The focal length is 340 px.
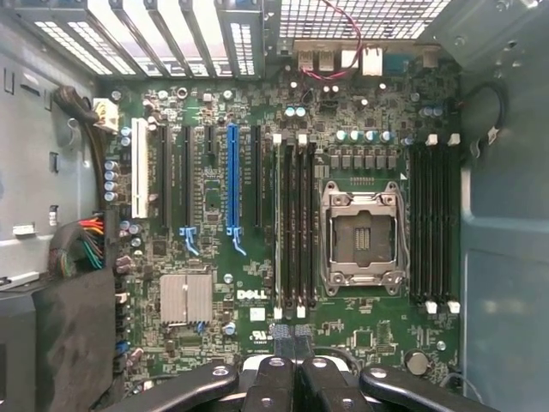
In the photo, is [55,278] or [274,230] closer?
[55,278]

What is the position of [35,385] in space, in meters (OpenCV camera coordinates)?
(-0.136, 0.100, 0.191)

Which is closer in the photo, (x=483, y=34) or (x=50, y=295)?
(x=50, y=295)

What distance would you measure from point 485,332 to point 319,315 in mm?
139

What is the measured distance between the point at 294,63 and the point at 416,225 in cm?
18.4

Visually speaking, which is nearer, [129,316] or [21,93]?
[21,93]

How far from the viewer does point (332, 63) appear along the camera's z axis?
11.59 inches

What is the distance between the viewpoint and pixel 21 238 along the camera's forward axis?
212mm

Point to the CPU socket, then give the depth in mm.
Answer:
(360, 233), 309 mm

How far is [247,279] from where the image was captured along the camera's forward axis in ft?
1.014

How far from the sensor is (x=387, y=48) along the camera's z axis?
0.288 m

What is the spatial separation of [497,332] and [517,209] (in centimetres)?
10.0

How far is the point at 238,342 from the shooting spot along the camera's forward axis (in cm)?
30.9

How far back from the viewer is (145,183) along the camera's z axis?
301 millimetres

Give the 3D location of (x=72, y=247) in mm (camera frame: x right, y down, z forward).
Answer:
(-149, 28, 247)

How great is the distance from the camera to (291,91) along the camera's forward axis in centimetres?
31.0

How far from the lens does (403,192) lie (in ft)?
1.025

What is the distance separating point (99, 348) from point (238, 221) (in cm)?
14.8
